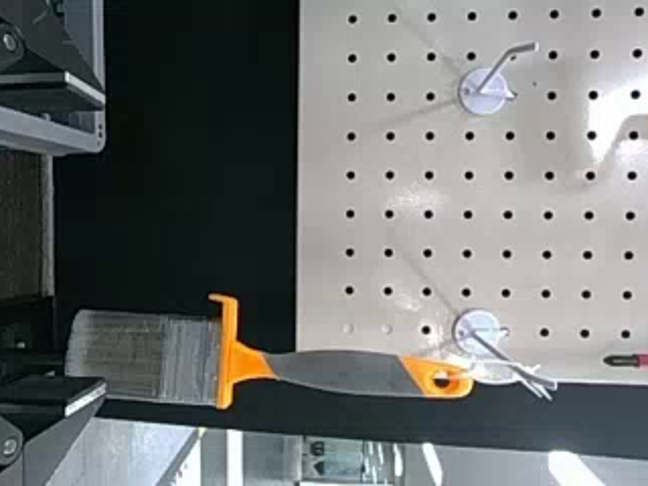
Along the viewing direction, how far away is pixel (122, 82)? approx. 40.2 centimetres
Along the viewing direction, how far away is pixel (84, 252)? approx. 42.2 centimetres
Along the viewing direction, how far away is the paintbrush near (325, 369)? approx. 25.2 centimetres
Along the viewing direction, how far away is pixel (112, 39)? approx. 39.9 centimetres
